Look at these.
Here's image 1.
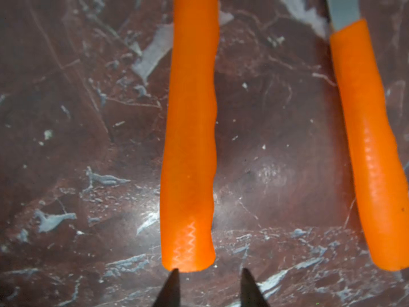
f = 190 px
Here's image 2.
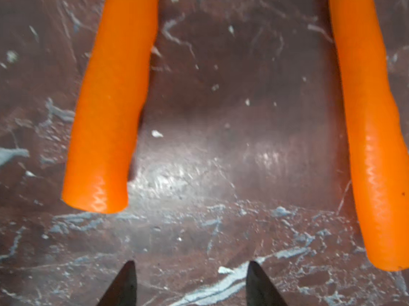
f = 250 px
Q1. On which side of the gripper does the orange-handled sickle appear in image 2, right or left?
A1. left

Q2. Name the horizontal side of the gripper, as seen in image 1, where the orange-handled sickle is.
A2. right

